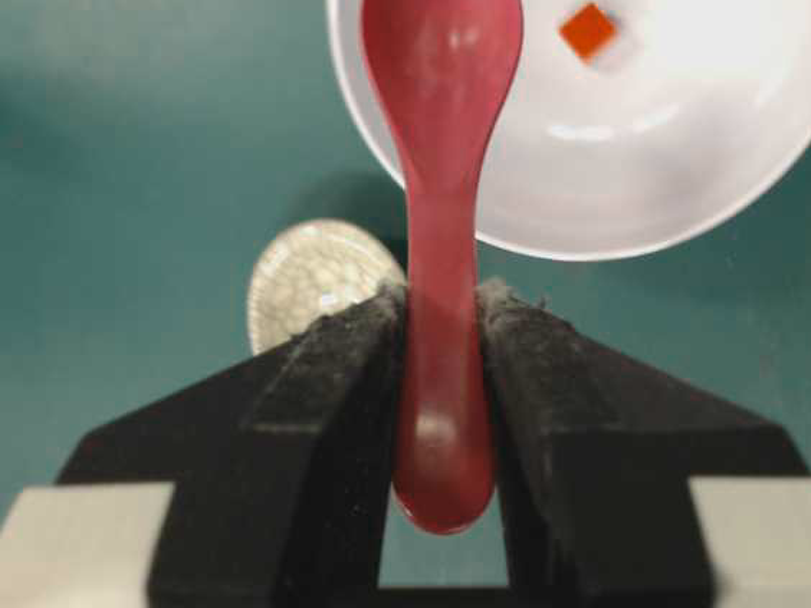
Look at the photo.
Any idea how wide the red block @ 588,28 is?
(1) 27 mm
(2) 15 mm
2
please estimate depth for the spoon @ 439,134
(1) 85 mm
(2) 166 mm
2
Using depth, how far is the bowl @ 748,163 from the spoon @ 439,134?
(1) 50 mm
(2) 235 mm
(3) 140 mm
(4) 84 mm
3
